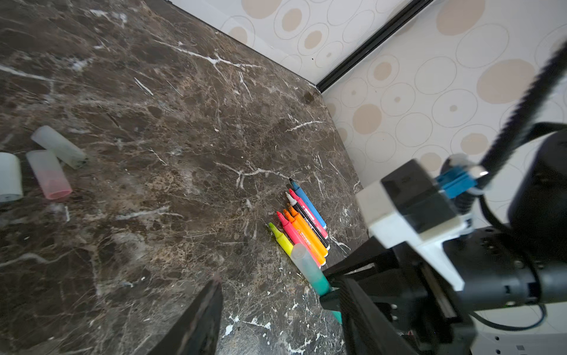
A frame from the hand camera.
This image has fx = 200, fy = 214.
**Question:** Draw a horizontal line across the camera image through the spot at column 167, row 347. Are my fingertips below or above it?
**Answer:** Above.

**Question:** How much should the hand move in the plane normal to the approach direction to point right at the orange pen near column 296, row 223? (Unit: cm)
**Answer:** Right by 2.7 cm; down by 13.7 cm.

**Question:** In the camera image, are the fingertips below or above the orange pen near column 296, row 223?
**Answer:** Below.

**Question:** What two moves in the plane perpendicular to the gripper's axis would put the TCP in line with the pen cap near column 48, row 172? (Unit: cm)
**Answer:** Left by 18.5 cm; up by 2.1 cm.

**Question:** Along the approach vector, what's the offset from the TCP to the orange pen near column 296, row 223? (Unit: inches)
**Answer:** Roughly 8.4 in.

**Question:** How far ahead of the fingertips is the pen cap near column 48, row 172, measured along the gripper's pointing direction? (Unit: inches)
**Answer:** Roughly 3.2 in.

